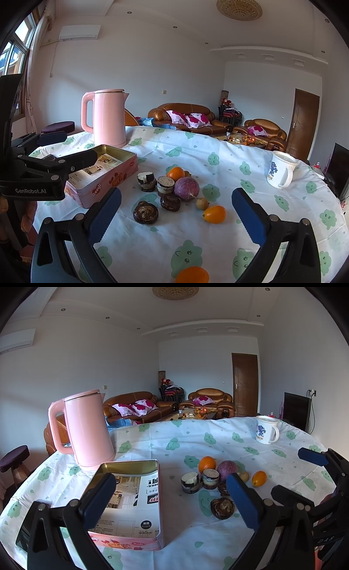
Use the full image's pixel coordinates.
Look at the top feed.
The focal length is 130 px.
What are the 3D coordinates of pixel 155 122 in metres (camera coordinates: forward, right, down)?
(2.487, -0.402, -0.532)

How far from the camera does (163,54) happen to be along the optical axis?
98.95 inches

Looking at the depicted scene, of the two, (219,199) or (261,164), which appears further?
(261,164)

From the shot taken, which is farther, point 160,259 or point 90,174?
point 90,174

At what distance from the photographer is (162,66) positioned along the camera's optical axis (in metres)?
2.650

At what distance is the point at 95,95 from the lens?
404 mm

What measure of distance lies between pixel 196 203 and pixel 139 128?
17.67 inches

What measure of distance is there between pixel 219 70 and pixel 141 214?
16.154 ft

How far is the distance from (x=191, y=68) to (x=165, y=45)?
99.6 centimetres

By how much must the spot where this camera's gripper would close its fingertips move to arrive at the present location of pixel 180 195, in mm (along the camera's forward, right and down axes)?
(120, 8, 52)

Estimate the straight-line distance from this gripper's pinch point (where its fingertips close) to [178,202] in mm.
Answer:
125

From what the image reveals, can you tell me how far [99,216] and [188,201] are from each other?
0.220 m

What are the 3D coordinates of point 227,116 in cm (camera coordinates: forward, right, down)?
(384.0, 157.3, -102.6)

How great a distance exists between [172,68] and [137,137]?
9.738ft

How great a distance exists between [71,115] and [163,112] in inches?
72.40

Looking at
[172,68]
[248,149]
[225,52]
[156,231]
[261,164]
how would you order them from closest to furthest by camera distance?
[156,231], [261,164], [248,149], [172,68], [225,52]

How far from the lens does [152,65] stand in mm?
2486

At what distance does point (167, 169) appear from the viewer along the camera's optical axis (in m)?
0.377

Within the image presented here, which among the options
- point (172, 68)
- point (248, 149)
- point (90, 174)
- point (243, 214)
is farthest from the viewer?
point (172, 68)

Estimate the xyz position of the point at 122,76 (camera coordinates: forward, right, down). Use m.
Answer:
(2.182, -1.060, -1.446)

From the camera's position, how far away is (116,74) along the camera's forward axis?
2.098 metres

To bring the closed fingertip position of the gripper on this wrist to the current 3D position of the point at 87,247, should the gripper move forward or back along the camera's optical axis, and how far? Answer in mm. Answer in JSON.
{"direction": "back", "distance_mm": 87}

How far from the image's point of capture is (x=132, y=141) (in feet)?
1.817

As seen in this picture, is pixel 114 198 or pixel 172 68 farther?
pixel 172 68

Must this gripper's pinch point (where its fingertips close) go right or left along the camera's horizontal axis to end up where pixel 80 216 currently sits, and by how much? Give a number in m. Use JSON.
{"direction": "left", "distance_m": 0.062}

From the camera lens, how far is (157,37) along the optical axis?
2232mm

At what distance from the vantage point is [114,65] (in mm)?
1996
